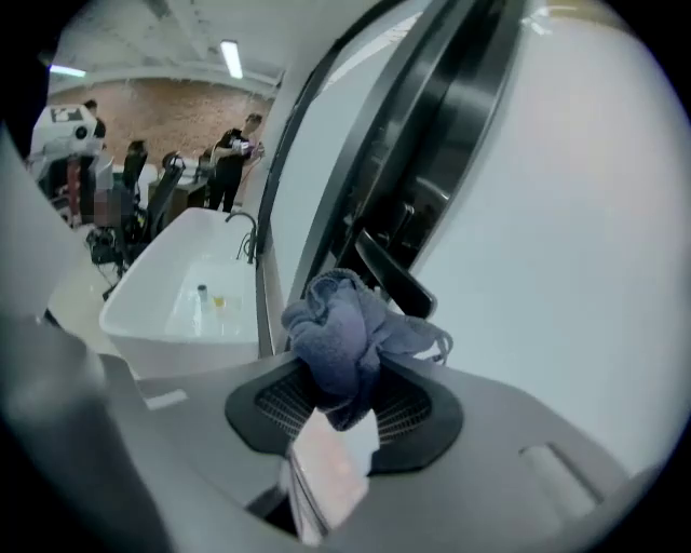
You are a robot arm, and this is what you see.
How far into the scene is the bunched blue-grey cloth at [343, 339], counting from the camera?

8.7 cm

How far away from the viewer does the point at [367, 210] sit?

19.3 cm

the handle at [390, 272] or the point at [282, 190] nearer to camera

the handle at [390, 272]

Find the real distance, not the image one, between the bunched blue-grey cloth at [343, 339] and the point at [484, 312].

12.4 cm

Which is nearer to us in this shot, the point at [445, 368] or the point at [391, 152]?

the point at [445, 368]

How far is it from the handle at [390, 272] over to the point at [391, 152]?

14.0 cm

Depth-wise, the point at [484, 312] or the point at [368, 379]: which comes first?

the point at [368, 379]

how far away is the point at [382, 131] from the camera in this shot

16.9 cm

